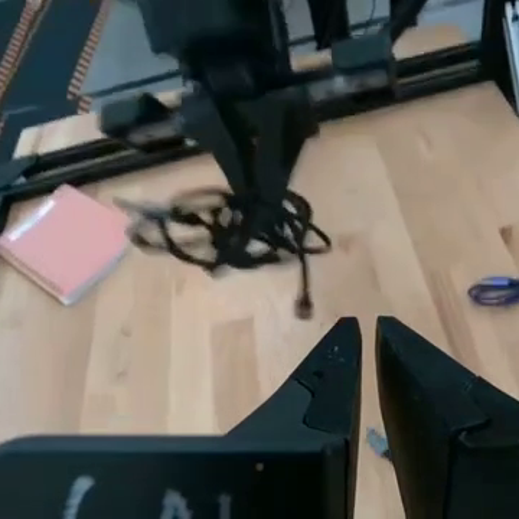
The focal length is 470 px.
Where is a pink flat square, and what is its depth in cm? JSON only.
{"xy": [65, 244], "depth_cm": 60.3}
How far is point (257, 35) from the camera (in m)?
0.238
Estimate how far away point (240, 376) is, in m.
0.472
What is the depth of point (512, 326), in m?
0.452
